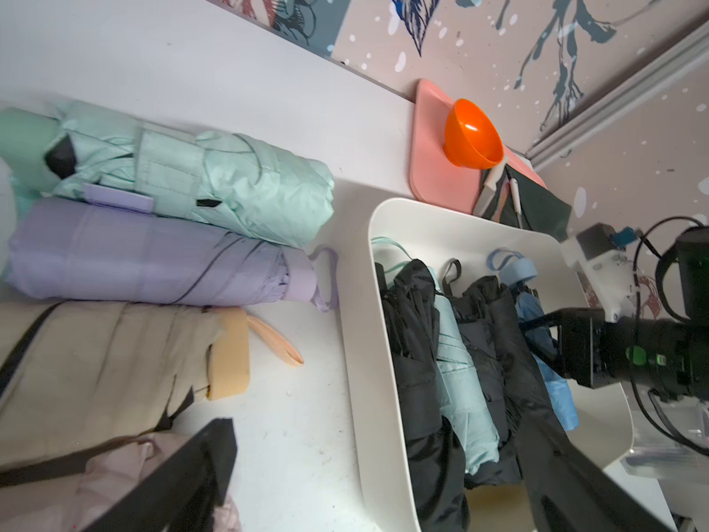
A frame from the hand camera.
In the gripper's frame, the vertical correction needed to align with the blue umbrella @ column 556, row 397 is 177 millimetres down.
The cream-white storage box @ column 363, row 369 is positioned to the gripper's left.
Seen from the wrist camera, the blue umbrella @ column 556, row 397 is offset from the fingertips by 190 millimetres to the right.
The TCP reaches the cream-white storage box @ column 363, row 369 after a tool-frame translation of 11 millimetres to the left, 83 millimetres down and 104 millimetres forward.
